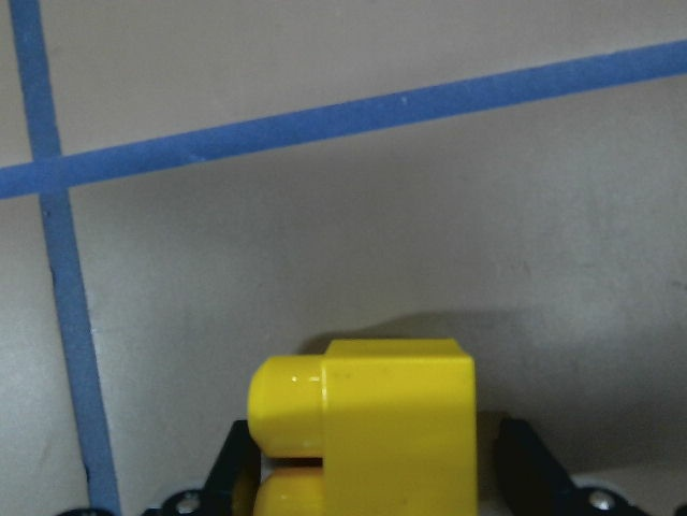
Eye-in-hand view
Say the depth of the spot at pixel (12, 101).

Around 15.9 centimetres.

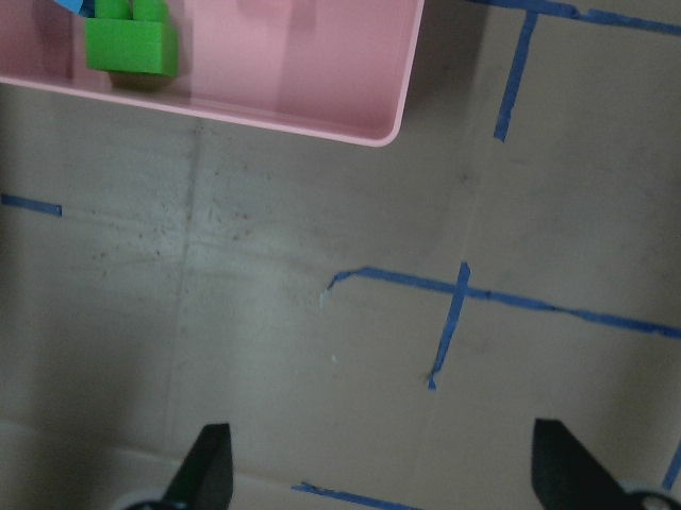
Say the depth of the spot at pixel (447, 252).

Around 43.2 centimetres.

